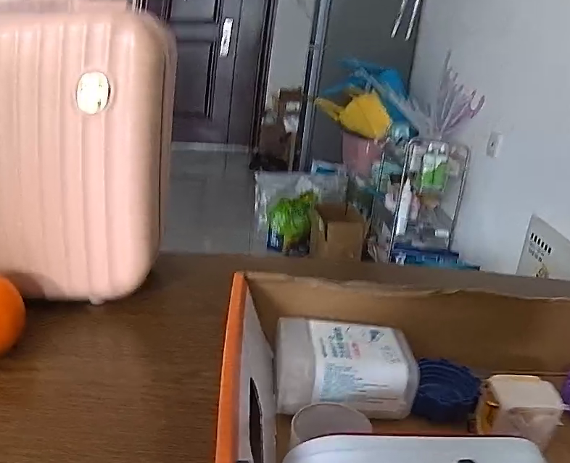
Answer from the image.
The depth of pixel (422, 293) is thirty-five centimetres.
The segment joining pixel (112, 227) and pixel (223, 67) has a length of four hundred thirty-three centimetres.
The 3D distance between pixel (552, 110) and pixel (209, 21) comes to three hundred fifty-four centimetres.
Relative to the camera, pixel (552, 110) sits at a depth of one hundred forty-two centimetres.
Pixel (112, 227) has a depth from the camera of forty centimetres.
